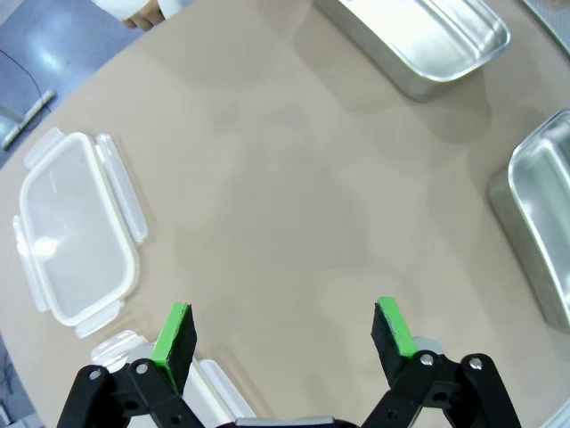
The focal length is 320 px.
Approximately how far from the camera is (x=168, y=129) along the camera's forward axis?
281 millimetres

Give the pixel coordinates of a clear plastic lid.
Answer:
(76, 241)

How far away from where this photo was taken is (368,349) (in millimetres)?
240

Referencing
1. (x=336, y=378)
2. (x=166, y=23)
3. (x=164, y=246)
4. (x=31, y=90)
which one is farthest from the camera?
(x=31, y=90)

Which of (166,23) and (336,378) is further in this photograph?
(166,23)

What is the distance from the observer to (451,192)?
0.247m

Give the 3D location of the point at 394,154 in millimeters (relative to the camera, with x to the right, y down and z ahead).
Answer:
(92, -53, 256)

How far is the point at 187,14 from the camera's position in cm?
29.8

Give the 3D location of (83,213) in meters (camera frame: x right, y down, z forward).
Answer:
(-0.201, -0.005, 0.279)

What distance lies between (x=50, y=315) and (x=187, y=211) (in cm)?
20.5

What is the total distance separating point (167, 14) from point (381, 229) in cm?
40.3

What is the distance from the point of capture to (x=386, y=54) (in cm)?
23.0

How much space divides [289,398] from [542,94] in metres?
0.390

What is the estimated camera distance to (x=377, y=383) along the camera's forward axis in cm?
23.5

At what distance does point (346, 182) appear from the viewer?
0.258 m

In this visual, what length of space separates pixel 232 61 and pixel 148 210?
0.160m

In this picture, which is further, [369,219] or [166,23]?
[166,23]

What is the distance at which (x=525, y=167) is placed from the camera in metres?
0.237
